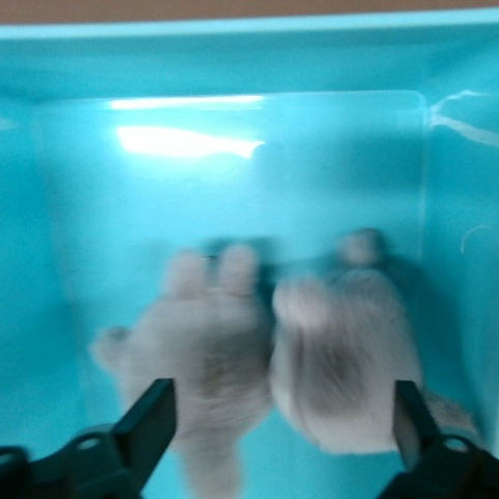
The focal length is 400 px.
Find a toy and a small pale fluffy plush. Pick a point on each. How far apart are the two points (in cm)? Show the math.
Toy: at (344, 345), depth ≈ 18.0 cm
Small pale fluffy plush: at (201, 337), depth ≈ 19.2 cm
Offset across the image ≈ 6.7 cm
Depth offset = 19.2 − 18.0 = 1.2 cm
Straight-line distance = √(offset across the image² + depth offset²) = √(6.7² + 1.2²) = 6.8 cm
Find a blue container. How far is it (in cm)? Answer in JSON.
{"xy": [134, 142], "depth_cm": 22.6}
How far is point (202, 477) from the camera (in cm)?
18.6
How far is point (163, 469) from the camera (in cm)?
28.4
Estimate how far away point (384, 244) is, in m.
0.241
